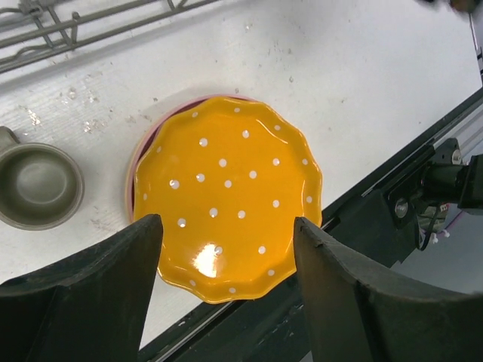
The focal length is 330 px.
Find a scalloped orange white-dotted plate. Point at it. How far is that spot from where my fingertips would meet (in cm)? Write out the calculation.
Where the fingertips would meet: at (227, 222), depth ≈ 14.9 cm
Scalloped orange white-dotted plate: at (227, 180), depth ≈ 32.4 cm
Ahead = object depth - fingertip depth = 32.4 - 14.9 = 17.5 cm
Right of the fingertips ≈ -0.5 cm
Down from the fingertips ≈ -2.1 cm
Total distance = √(ahead² + right² + down²) = √(17.5² + (-0.5)² + (-2.1)²) = 17.6 cm
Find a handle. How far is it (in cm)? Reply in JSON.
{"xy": [1, 136], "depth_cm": 24.0}
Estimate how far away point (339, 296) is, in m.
0.080
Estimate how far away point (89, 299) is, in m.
0.078
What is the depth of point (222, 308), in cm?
39.1
